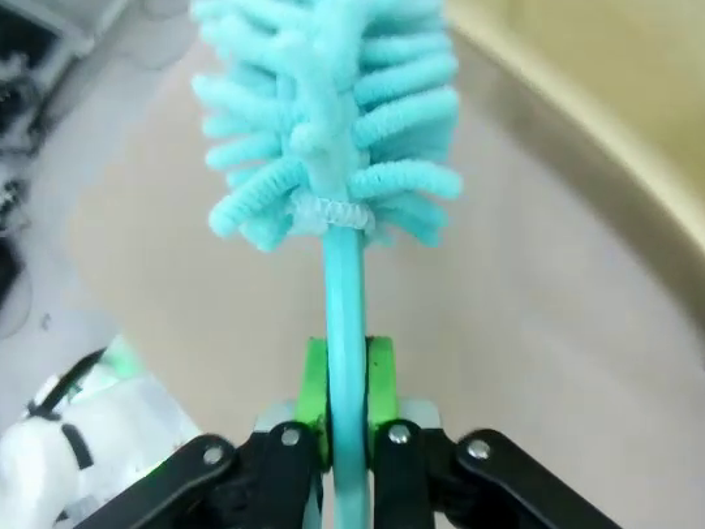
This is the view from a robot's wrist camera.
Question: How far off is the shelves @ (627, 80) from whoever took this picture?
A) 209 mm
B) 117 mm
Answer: A

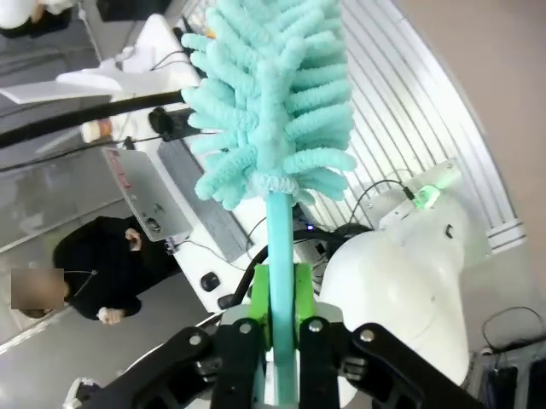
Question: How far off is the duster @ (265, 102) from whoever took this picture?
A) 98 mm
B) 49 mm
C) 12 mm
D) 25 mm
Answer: A

